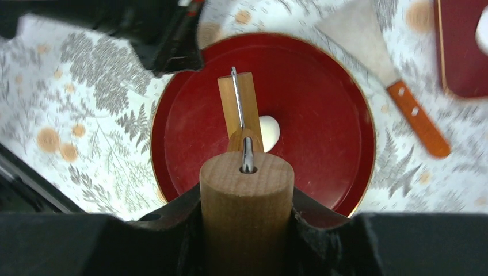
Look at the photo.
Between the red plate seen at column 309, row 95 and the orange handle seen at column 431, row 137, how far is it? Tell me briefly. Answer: approx 164 mm
